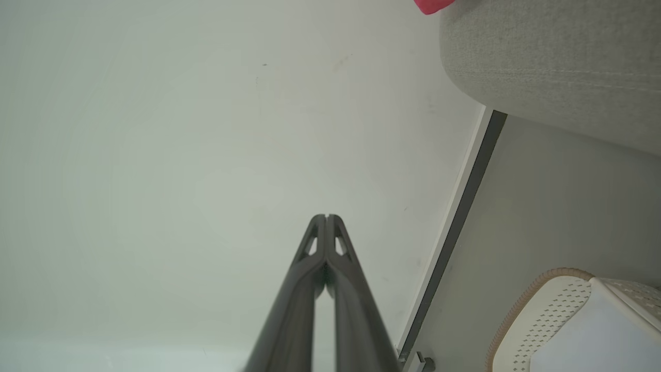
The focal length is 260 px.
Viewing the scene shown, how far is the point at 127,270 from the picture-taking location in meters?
0.78

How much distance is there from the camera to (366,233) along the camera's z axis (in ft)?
2.49

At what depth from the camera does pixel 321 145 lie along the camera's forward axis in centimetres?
63.0

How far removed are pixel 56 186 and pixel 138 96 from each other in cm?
36.8

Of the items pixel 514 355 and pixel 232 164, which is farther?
pixel 232 164

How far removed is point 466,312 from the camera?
721mm

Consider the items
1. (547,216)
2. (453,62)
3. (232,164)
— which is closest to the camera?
(453,62)

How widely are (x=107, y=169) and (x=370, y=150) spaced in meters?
0.68

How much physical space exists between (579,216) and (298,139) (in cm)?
59.7

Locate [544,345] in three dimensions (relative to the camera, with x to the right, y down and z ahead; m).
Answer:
(0.391, 0.251, 0.418)

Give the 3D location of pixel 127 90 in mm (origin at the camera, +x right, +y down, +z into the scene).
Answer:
(-447, -259, 546)

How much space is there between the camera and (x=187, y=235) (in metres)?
0.73

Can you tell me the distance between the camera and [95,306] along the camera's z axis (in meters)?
0.85

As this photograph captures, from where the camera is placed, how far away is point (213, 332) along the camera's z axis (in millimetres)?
935

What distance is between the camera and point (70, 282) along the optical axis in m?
0.79

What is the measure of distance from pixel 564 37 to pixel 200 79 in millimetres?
611

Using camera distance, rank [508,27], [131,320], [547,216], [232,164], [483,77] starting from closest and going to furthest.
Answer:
[508,27], [483,77], [547,216], [232,164], [131,320]

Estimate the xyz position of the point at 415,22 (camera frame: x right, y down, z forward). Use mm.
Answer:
(189, -388, 515)

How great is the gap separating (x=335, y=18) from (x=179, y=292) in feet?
3.01

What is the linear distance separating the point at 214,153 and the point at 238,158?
6.0 cm

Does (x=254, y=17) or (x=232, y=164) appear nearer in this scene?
(x=254, y=17)

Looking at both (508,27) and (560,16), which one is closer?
(560,16)

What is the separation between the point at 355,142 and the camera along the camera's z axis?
2.063ft
